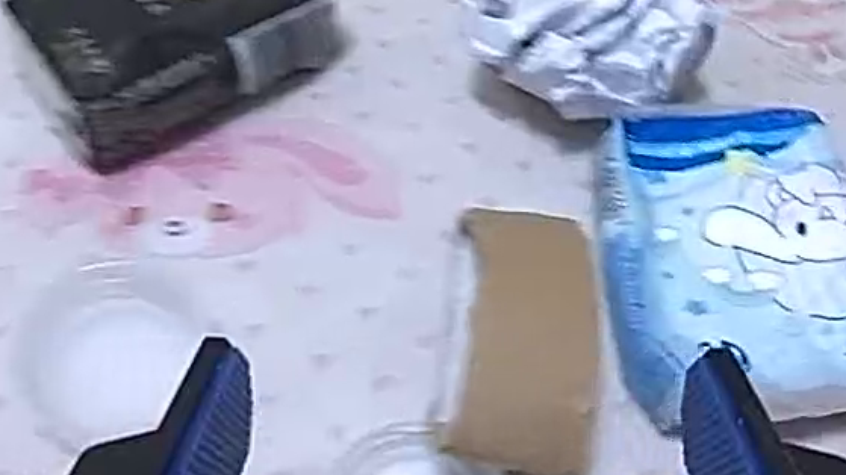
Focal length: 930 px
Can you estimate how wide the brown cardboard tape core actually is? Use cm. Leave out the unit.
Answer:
2.1
